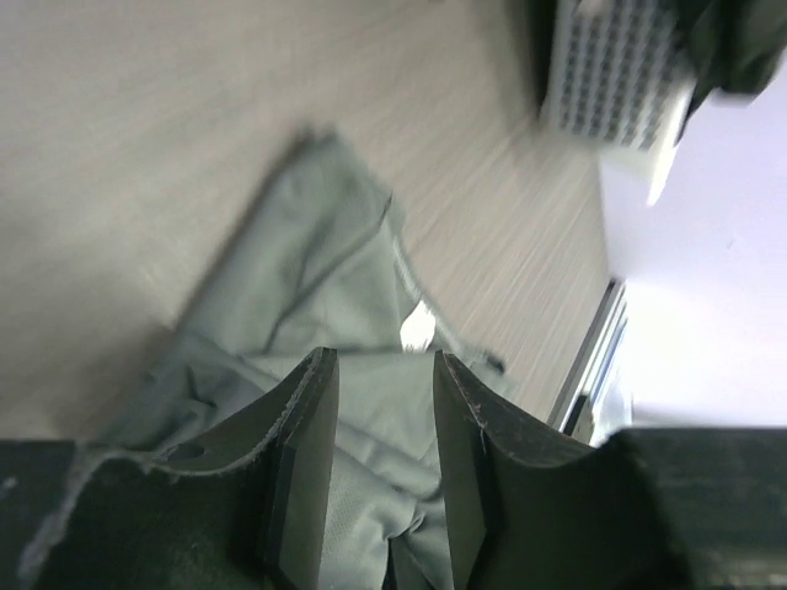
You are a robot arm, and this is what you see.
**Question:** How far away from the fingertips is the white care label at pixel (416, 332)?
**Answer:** approx. 149 mm

